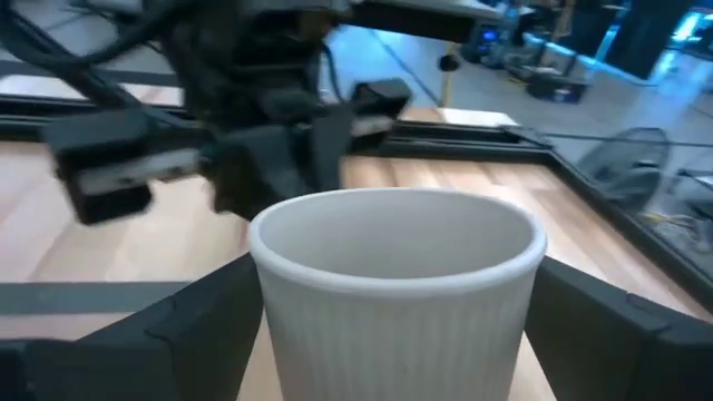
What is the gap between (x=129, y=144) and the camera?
0.142 m

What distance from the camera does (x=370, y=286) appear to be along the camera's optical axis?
0.067m

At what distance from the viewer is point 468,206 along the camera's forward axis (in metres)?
0.120

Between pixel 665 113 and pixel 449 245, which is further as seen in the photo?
pixel 665 113

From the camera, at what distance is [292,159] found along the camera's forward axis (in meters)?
0.164

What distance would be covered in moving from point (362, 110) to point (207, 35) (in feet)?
0.294

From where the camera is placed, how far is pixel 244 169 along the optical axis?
0.536ft

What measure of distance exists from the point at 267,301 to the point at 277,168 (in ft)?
0.276

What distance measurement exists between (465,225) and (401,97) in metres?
0.123

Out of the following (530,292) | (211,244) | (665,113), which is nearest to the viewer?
(530,292)

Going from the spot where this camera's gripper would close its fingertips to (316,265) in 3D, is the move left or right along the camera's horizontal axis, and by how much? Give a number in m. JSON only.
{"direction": "left", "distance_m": 0.023}

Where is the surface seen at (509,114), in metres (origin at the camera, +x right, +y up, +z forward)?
(1.258, 0.720, 2.930)

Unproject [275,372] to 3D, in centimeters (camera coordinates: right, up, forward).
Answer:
(-4.5, -9.8, 20.8)

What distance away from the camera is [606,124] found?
3.056 meters

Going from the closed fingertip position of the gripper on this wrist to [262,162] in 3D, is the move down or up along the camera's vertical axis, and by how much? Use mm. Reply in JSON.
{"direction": "up", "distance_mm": 36}

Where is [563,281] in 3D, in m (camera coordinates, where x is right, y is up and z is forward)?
(0.047, -0.018, 0.082)

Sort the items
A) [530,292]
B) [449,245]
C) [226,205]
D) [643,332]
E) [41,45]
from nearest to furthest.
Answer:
1. [643,332]
2. [530,292]
3. [449,245]
4. [226,205]
5. [41,45]

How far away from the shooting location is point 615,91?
393.0cm

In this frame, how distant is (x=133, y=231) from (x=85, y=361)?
0.274 meters

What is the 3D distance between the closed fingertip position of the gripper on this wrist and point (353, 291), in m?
0.044

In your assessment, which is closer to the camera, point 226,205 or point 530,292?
point 530,292

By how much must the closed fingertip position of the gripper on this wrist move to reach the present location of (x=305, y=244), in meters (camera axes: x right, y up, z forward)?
(-0.026, 0.005, 0.010)

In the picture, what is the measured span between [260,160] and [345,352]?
0.103 metres

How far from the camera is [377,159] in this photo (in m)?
0.429

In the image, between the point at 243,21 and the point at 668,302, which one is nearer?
the point at 243,21

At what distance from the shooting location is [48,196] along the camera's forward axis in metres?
0.297

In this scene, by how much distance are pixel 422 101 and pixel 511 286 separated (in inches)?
109.36
